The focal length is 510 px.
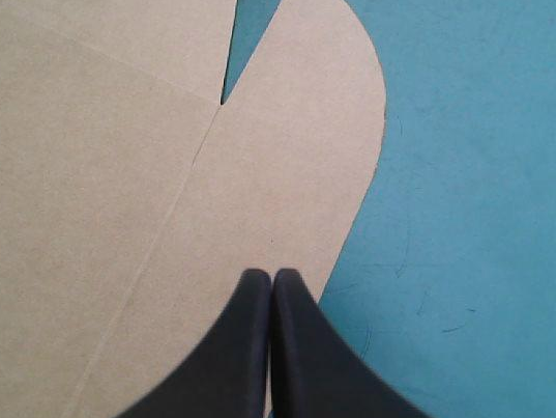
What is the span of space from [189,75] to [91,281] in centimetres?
13.4

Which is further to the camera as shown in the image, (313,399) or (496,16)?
(496,16)

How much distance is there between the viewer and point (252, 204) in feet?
0.98

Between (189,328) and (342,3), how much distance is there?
0.708 feet

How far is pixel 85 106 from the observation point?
30.5cm

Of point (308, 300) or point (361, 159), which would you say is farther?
point (361, 159)

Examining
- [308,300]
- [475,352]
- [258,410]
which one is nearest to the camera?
[258,410]

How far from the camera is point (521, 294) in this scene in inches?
11.33

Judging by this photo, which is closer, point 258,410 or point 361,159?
point 258,410

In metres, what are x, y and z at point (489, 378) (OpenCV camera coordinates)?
(0.111, 0.088, 0.283)

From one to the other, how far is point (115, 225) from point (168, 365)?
0.272 ft

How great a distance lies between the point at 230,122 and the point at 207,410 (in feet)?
0.82

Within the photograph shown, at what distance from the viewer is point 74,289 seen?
0.29 metres

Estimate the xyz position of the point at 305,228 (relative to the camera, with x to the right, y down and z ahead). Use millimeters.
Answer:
(16, 11, 296)

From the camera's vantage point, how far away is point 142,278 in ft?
0.95

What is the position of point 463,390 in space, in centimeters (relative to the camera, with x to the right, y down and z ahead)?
(9.7, 9.5, 28.2)

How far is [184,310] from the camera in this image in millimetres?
288

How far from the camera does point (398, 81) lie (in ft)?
1.01

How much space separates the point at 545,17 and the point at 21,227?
33.6cm

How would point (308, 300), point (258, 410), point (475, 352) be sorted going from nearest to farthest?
1. point (258, 410)
2. point (308, 300)
3. point (475, 352)

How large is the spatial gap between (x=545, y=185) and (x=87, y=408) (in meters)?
0.28

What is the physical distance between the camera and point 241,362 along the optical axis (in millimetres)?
81

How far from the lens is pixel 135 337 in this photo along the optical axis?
0.28 m
